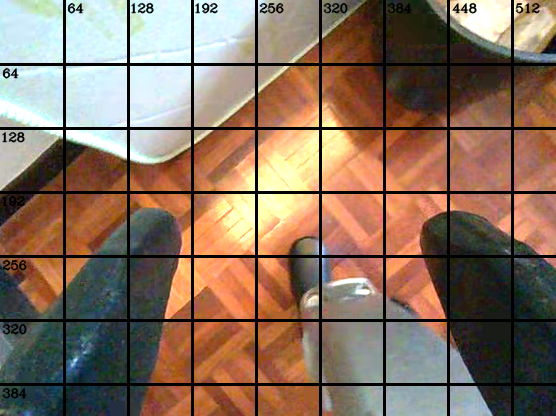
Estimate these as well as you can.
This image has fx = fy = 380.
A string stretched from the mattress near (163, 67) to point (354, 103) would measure 35 cm.
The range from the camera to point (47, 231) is 65 cm.
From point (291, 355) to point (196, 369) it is 16 cm.
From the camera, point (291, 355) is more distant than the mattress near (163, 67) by 22 cm.
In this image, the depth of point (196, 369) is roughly 63 cm.
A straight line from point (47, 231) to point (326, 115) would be 52 cm long.
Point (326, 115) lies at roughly 65 cm from the camera.
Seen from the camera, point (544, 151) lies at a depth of 64 cm.
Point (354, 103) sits 65 cm from the camera.
